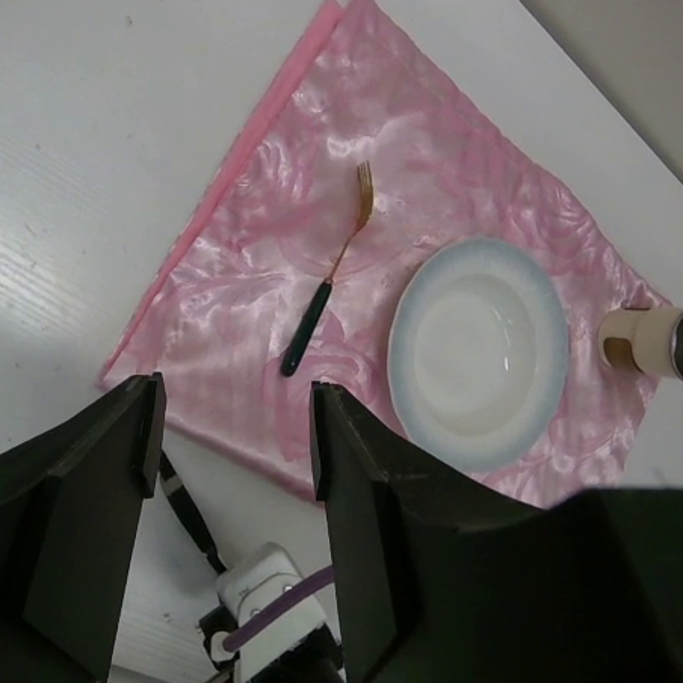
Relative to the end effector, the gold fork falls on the right.
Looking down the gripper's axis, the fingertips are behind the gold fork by 12.8 inches.
